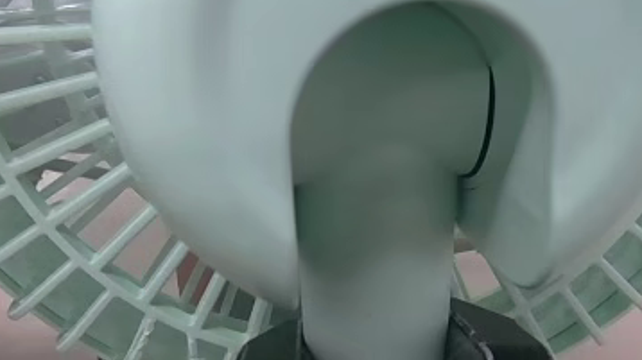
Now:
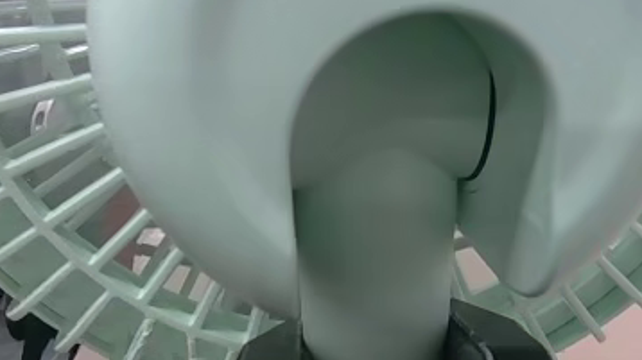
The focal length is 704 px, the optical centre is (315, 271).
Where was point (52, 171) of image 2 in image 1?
moved
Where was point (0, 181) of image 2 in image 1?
moved
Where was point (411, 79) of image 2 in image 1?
moved
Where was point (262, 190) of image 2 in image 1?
moved
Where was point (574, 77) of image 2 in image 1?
moved
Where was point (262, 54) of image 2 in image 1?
moved
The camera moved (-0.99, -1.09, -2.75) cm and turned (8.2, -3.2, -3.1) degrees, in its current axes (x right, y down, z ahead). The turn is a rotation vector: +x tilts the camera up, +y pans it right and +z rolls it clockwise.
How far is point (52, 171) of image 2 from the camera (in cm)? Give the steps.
Same point in image 1: it moved, so can't triangulate
Estimated depth ≈ 10.3 cm
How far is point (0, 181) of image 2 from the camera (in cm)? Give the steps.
Same point in image 1: it moved, so can't triangulate
Estimated depth ≈ 9.6 cm
